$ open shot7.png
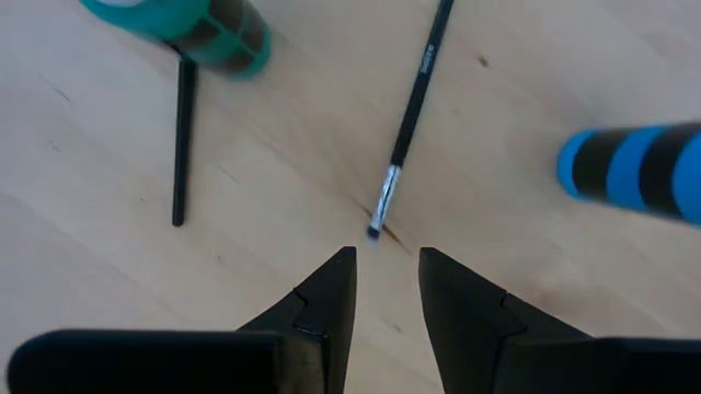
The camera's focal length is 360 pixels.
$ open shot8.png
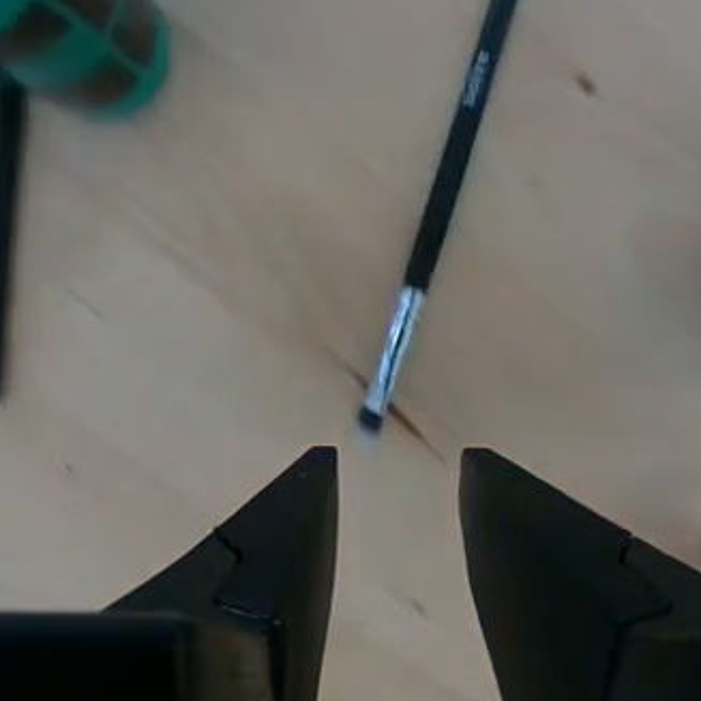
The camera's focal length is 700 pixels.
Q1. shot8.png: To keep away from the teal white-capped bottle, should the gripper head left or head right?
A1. right

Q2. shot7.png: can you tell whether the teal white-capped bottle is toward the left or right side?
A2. left

